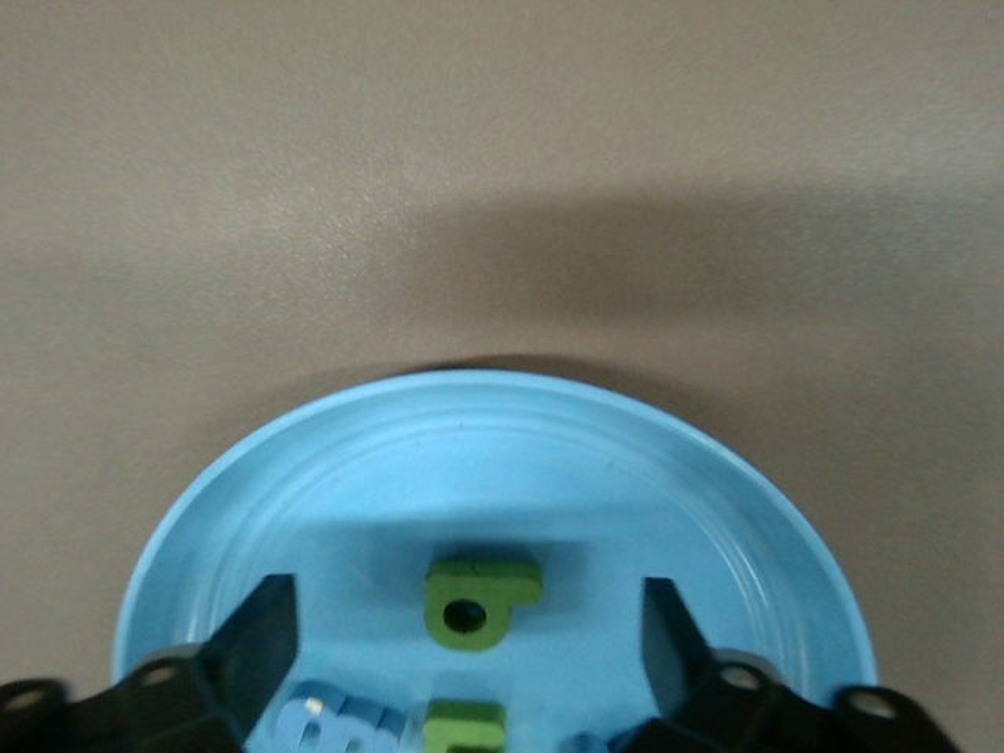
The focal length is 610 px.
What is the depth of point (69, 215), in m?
0.16
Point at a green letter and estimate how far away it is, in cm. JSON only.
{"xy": [483, 596], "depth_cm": 16.4}
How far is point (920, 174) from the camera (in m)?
0.15
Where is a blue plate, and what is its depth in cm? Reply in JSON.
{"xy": [472, 461], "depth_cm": 16.5}
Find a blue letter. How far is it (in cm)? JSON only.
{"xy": [338, 723], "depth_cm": 17.8}
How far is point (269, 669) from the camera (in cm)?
13.4
